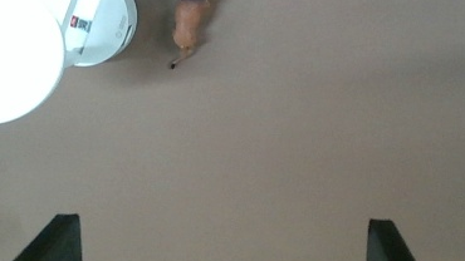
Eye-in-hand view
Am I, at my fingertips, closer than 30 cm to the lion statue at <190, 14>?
no
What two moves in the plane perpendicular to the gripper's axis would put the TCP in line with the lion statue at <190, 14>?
6.3 cm to the left and 8.3 cm up
